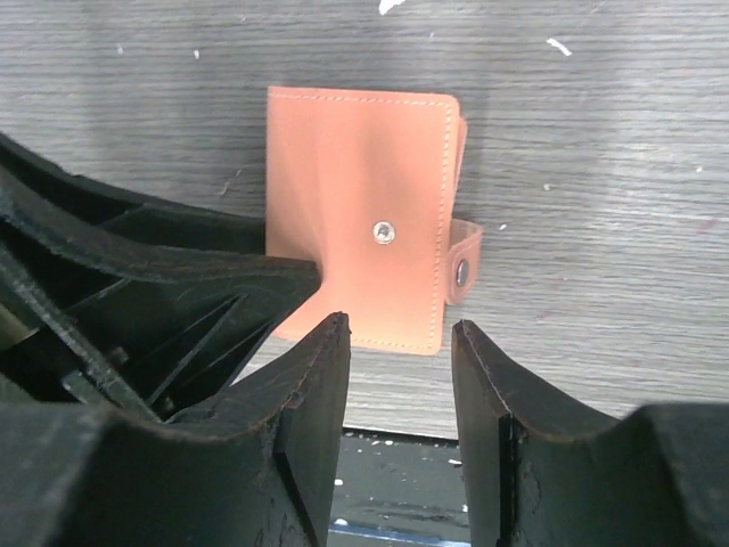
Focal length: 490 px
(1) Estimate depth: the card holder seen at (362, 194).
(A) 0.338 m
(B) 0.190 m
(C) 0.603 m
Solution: B
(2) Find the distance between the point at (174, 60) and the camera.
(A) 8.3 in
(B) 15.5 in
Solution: A
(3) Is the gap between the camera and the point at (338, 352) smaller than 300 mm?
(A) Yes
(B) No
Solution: A
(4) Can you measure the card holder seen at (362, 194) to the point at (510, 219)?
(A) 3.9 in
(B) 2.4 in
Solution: B
